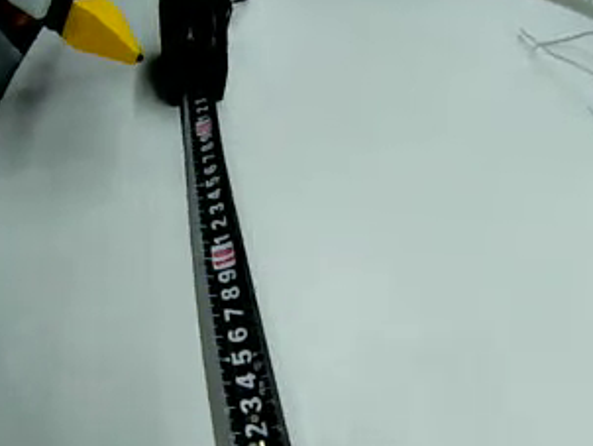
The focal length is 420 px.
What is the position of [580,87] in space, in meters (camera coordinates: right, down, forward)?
(0.336, -0.177, 0.397)

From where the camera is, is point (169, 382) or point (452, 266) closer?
point (169, 382)

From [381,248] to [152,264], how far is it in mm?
115

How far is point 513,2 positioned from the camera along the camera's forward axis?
56.8 centimetres

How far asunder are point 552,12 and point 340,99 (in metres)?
0.636

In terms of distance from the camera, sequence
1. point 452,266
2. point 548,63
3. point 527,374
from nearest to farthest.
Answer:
1. point 527,374
2. point 452,266
3. point 548,63

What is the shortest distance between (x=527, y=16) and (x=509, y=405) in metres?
0.618

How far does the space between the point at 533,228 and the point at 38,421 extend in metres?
0.290

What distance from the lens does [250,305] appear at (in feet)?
0.561

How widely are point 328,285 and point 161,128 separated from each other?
0.491 ft

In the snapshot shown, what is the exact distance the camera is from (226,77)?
0.963 ft

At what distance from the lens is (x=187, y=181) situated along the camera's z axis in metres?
0.226

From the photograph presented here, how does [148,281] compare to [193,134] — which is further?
[193,134]

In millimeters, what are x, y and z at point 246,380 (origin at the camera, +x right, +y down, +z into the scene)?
(-19, 60, 150)

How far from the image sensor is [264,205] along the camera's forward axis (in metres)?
0.219

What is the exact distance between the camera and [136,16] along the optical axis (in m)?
0.371

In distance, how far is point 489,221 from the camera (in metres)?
0.233

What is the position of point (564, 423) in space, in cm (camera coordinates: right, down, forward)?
(13.6, 9.4, 15.8)

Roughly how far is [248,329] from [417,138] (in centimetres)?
17.9

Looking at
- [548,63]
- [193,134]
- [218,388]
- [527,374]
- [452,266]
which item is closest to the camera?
[218,388]

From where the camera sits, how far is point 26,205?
0.208 metres

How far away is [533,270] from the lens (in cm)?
21.4
